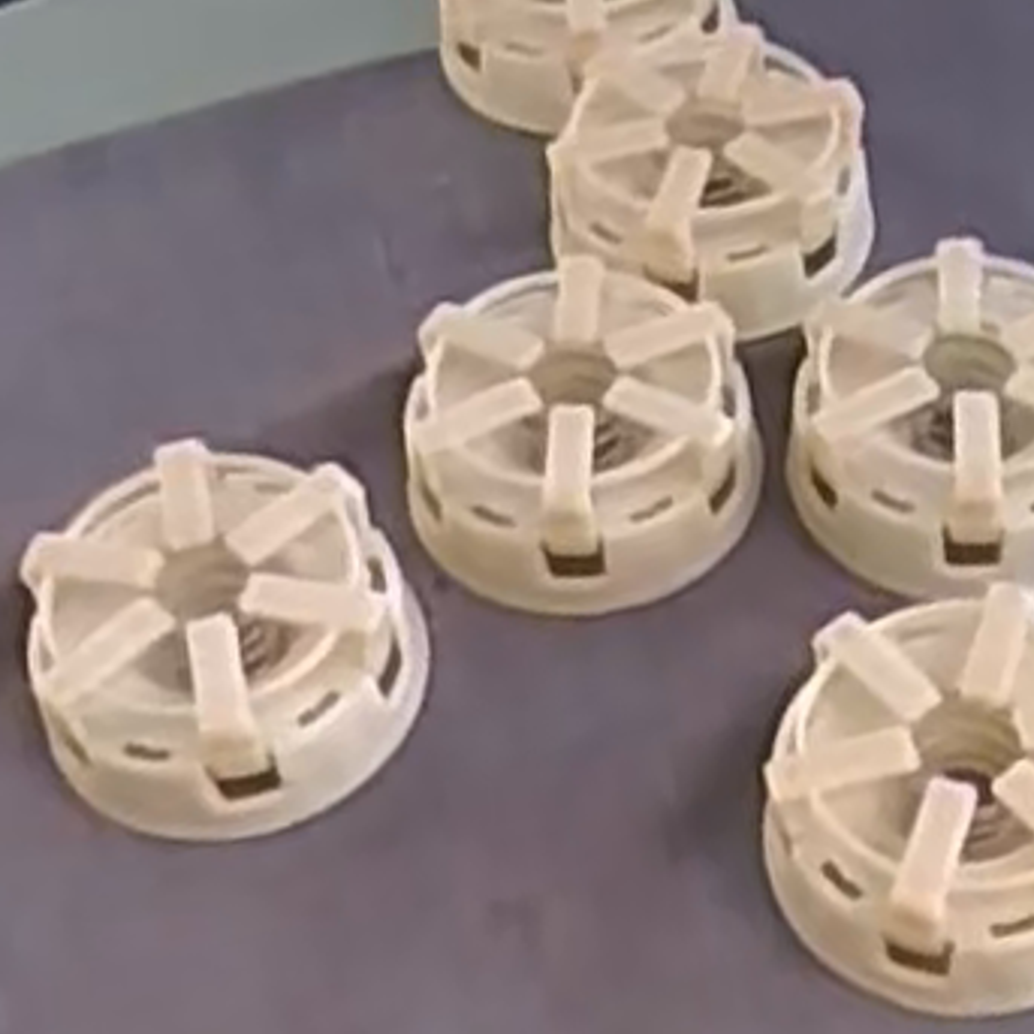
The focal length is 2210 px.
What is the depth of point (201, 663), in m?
0.372
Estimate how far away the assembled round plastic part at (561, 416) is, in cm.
41.9
